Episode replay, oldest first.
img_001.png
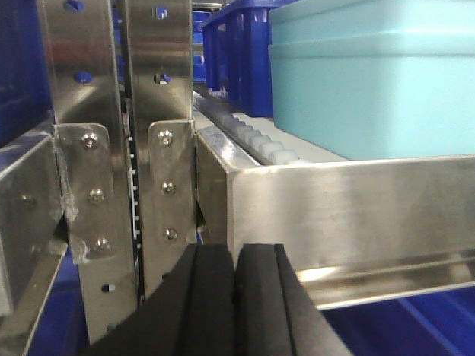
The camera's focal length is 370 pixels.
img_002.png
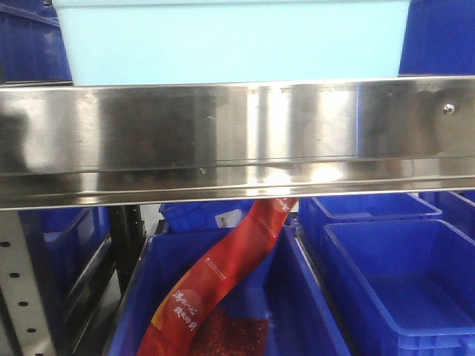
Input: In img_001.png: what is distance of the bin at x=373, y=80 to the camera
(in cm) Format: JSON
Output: {"value_cm": 28.0}
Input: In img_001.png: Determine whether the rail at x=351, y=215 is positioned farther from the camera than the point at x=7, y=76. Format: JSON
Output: {"value": false}
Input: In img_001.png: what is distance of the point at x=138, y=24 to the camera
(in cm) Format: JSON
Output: {"value_cm": 28.4}
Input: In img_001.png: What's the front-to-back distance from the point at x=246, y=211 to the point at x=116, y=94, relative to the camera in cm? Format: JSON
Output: {"value_cm": 7.3}
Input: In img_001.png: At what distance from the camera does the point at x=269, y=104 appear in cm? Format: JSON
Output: {"value_cm": 53.4}
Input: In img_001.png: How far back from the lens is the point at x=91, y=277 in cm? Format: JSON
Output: {"value_cm": 35.9}
